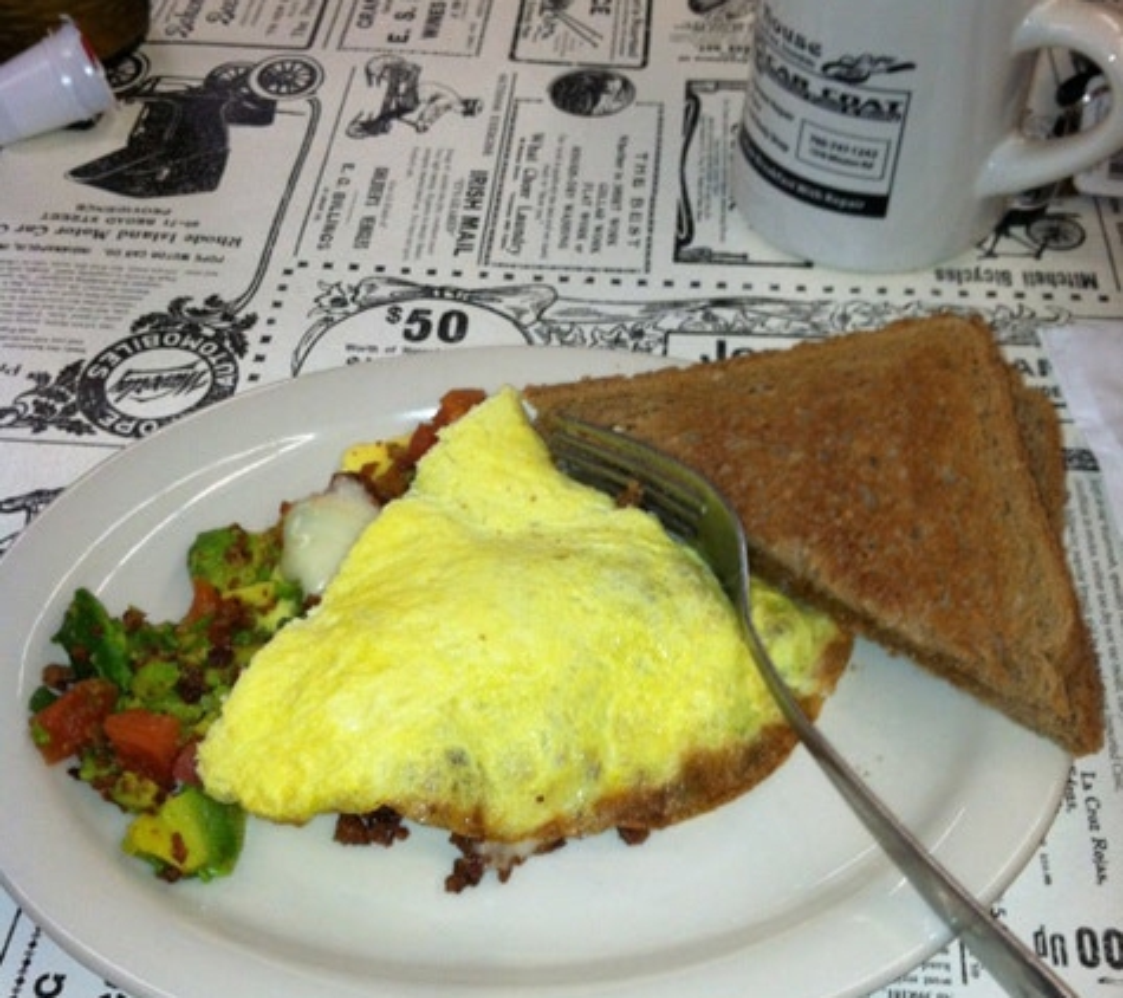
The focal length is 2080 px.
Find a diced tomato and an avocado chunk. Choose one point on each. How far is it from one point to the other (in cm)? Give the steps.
Diced tomato: at (74, 720), depth ≈ 46.3 cm
Avocado chunk: at (187, 836), depth ≈ 45.1 cm
Offset in the image plane ≈ 3.6 cm
Depth offset = 46.3 - 45.1 = 1.2 cm
Straight-line distance = sqrt(offset in the image plane^2 + depth offset^2) = sqrt(3.6^2 + 1.2^2) = 3.8 cm
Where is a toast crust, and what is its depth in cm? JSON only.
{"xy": [890, 497], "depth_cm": 49.3}
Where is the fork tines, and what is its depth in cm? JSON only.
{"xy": [625, 471], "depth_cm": 50.7}
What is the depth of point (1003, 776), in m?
0.461
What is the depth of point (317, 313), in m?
0.614
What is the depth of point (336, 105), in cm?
69.4
